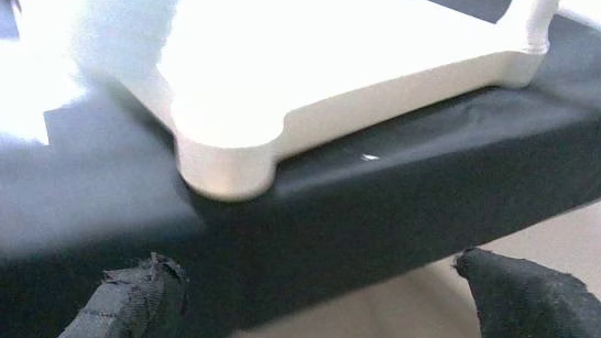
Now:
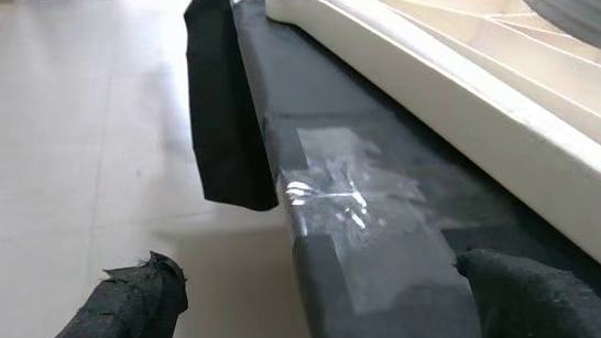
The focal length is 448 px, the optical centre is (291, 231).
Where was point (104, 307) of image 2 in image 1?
on the gripper
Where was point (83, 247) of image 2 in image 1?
out of view
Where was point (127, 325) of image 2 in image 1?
on the gripper
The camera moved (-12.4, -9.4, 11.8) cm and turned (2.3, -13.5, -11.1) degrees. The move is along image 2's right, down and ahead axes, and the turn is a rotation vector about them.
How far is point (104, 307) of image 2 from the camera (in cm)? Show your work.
Match in image 1: it moves with the camera, so can't triangulate
Depth ≈ 7.5 cm
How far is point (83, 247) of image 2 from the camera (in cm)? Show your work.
Match in image 1: out of view, so can't triangulate
Depth ≈ 112.2 cm
